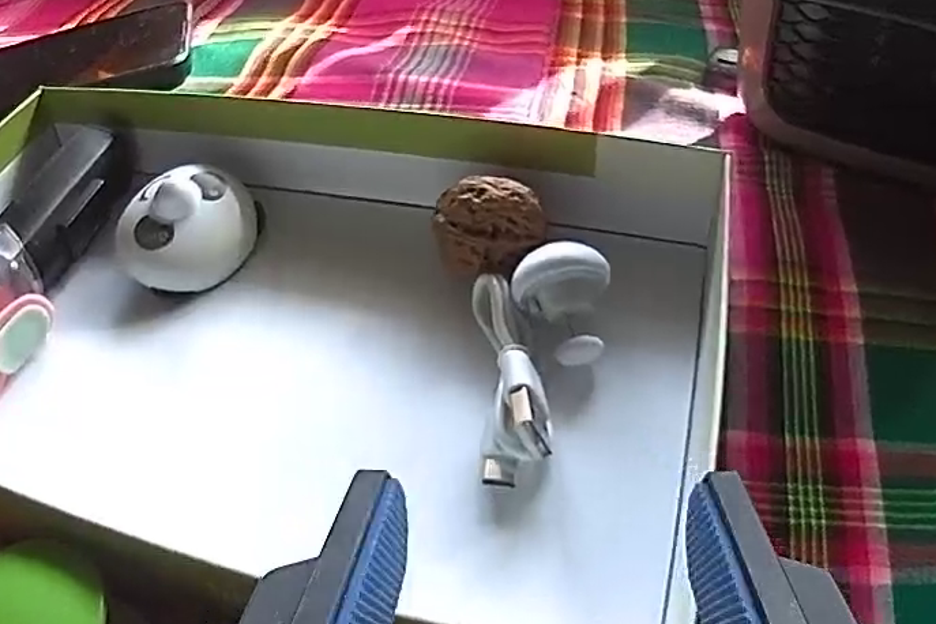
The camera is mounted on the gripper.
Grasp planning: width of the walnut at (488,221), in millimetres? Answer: Around 29 mm, I'd say.
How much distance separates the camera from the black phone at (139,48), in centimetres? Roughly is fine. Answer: Depth: 33 cm.
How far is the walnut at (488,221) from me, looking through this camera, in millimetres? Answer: Somewhere near 219 mm.
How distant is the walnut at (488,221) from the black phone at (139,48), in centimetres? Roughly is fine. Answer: Somewhere around 21 cm.
